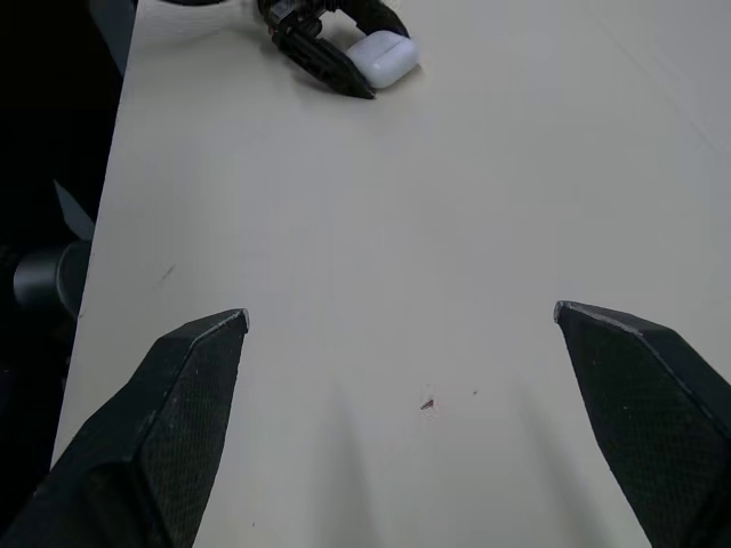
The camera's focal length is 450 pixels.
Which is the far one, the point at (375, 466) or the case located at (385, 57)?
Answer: case located at (385, 57)
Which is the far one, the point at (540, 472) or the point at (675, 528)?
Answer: point at (540, 472)
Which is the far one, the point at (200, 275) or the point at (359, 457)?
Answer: point at (200, 275)
